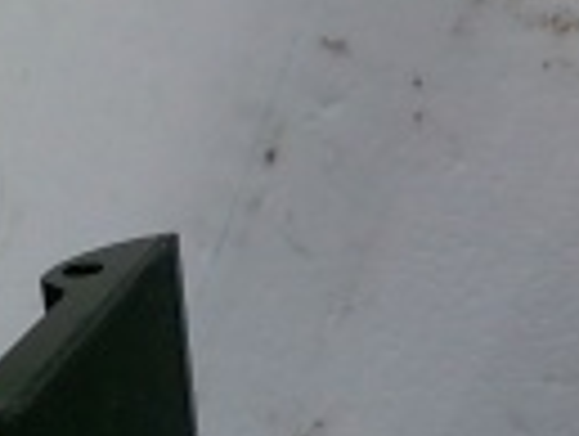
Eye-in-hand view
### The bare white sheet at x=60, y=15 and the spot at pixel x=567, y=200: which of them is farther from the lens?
The bare white sheet at x=60, y=15.

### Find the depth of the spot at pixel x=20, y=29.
277 mm.

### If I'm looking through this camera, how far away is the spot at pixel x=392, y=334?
242 mm.

